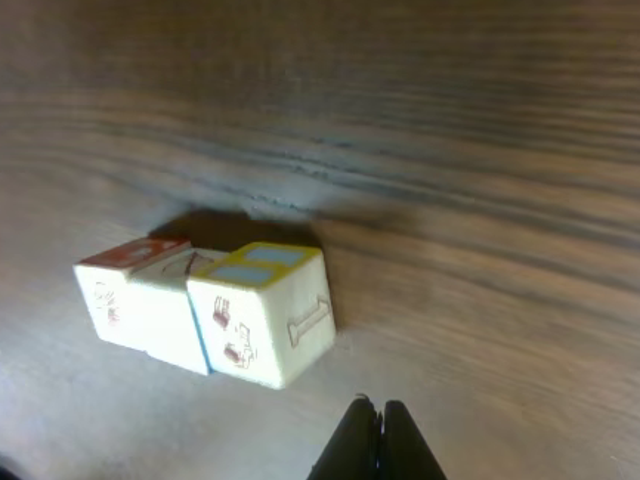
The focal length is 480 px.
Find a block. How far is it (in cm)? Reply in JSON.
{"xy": [259, 294], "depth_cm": 13.1}
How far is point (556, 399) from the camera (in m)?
0.13
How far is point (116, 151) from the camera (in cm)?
19.2
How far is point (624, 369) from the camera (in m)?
0.12
